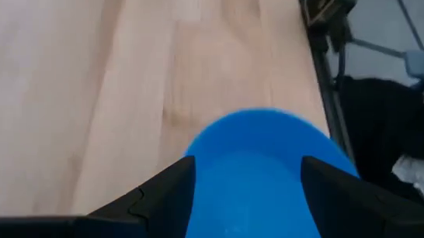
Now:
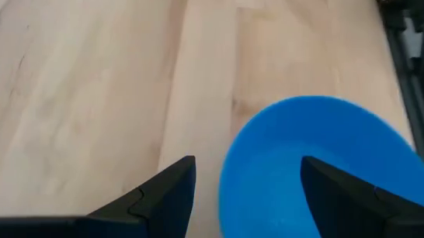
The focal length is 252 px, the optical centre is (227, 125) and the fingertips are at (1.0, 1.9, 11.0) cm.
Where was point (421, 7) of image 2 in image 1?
[338, 32]
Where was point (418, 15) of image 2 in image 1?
[337, 39]
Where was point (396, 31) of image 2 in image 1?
[320, 53]
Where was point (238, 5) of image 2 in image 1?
[174, 19]
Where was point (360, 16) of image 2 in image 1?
[289, 36]
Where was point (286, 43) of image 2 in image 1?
[221, 58]
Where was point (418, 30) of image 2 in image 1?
[336, 51]
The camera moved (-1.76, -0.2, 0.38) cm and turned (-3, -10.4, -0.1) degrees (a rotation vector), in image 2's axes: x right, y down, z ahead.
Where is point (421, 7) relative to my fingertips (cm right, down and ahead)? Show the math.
Same point in image 1: (338, 32)
Lens distortion: small, but the point shifts too little to triangulate reliably
Estimated depth ≈ 24.7 cm
Right of the camera ≈ 19.3 cm
Down from the camera ≈ -11.8 cm
From the fingertips = (right, down, depth) − fingertips = (19.3, -11.8, 24.7) − (1.0, 1.9, 11.0) = (18.3, -13.7, 13.7) cm
Would closing now pinch that exact spot? no
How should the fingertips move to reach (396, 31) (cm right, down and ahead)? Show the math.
Same point in image 1: (320, 53)
Lens distortion: small, but the point shifts too little to triangulate reliably
Estimated depth ≈ 26.6 cm
Right of the camera ≈ 18.1 cm
Down from the camera ≈ -10.1 cm
From the fingertips = (right, down, depth) − fingertips = (18.1, -10.1, 26.6) − (1.0, 1.9, 11.0) = (17.1, -12.0, 15.6) cm
Would closing now pinch that exact spot? no
